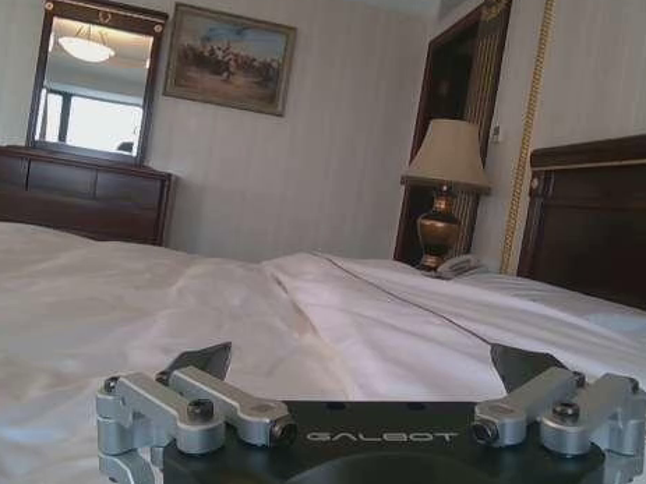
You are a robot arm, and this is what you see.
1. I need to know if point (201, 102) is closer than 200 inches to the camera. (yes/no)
Yes
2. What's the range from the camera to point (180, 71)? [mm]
3598 millimeters
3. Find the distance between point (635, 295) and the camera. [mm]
1601 millimeters
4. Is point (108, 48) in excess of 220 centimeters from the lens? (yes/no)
Yes
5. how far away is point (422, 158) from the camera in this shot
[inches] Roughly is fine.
102 inches
